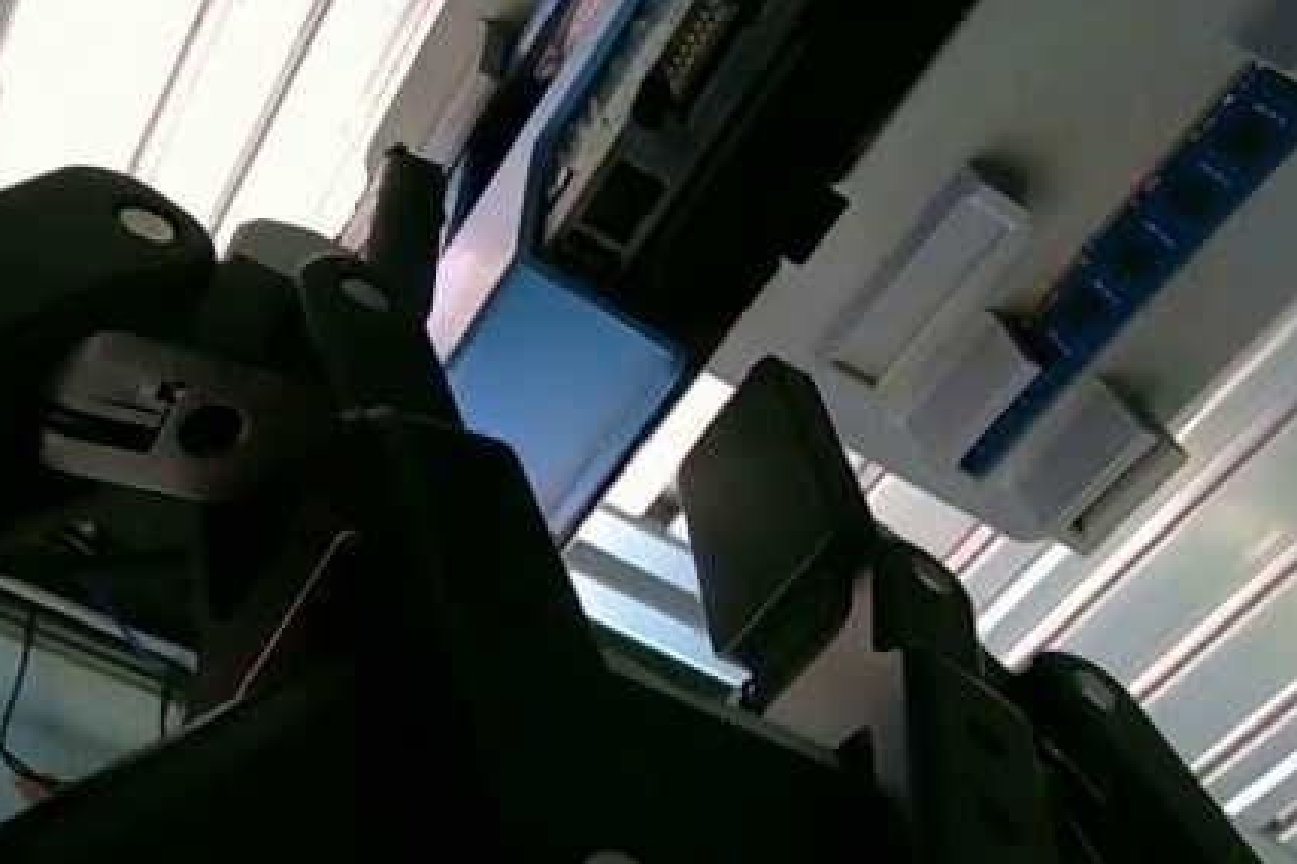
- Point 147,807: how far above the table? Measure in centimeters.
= 22
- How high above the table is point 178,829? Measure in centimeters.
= 22
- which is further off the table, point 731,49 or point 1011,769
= point 1011,769
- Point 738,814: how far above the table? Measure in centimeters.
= 21
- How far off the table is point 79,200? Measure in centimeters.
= 17
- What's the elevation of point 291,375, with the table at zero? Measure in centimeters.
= 18
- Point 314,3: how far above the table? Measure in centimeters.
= 0
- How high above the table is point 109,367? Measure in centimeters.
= 18
